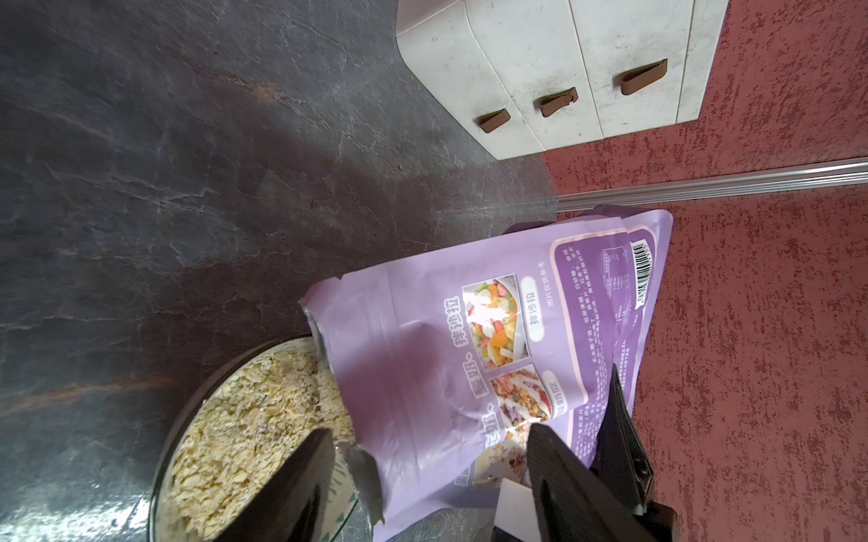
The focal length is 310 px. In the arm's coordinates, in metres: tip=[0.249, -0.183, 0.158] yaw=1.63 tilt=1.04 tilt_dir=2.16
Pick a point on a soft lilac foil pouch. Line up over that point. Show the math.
Soft lilac foil pouch: pixel (444, 380)
Spot straight below the gripper: (339, 406)
Gap right in the image ≈ 0.033 m
Gap up in the image ≈ 0.005 m
Image right, in the arm's axes = (cos(yaw), sin(yaw)) = (cos(1.63), sin(1.63)) = (-0.059, 0.998)
Image up, in the arm's axes = (-sin(yaw), cos(yaw)) = (-0.998, -0.059)
Move = gap right × image right + gap up × image up = 0.033 × (-0.059, 0.998) + 0.005 × (-0.998, -0.059) = (-0.007, 0.033) m
New position = tip + move = (0.249, -0.183) + (-0.007, 0.033) = (0.242, -0.150) m
Length of the move = √((-0.007)² + 0.033²) = 0.034 m
Lined up already (within 0.02 m)? 0.034 ≥ 0.02, so no
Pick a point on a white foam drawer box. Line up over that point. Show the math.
White foam drawer box: pixel (547, 74)
Spot straight below the gripper: (339, 406)
Gap right in the image ≈ 0.242 m
Gap up in the image ≈ 0.229 m
Image right, in the arm's axes = (cos(yaw), sin(yaw)) = (cos(1.63), sin(1.63)) = (-0.059, 0.998)
Image up, in the arm's axes = (-sin(yaw), cos(yaw)) = (-0.998, -0.059)
Move = gap right × image right + gap up × image up = 0.242 × (-0.059, 0.998) + 0.229 × (-0.998, -0.059) = (-0.243, 0.228) m
New position = tip + move = (0.249, -0.183) + (-0.243, 0.228) = (0.006, 0.045) m
Length of the move = √((-0.243)² + 0.228²) = 0.333 m
Lined up already (within 0.02 m)? 0.333 ≥ 0.02, so no
